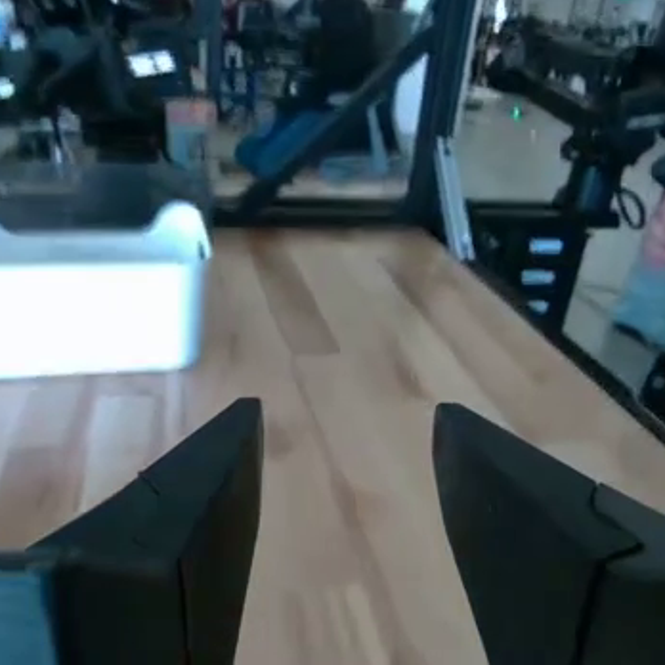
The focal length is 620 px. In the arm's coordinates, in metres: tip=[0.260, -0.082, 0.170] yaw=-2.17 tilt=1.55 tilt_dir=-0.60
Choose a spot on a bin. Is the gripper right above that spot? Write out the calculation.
Bin: pixel (56, 306)
Going straight down, the gripper lands: below the image
Offset right in the image ≈ -0.163 m
Offset up in the image ≈ 0.280 m
Image right, in the arm's axes = (cos(yaw), sin(yaw)) = (cos(-2.17), sin(-2.17)) = (-0.564, -0.826)
Image up, in the arm's axes = (-sin(yaw), cos(yaw)) = (0.826, -0.564)
Move = offset right × image right + offset up × image up = -0.163 × (-0.564, -0.826) + 0.280 × (0.826, -0.564) = (0.323, -0.023) m
Target = tip + move = (0.260, -0.082) + (0.323, -0.023) = (0.583, -0.105) m
Length of the move = √(0.323² + (-0.023)²) = 0.324 m
Lined up (within 0.02 m)? 0.324 ≥ 0.02, so no
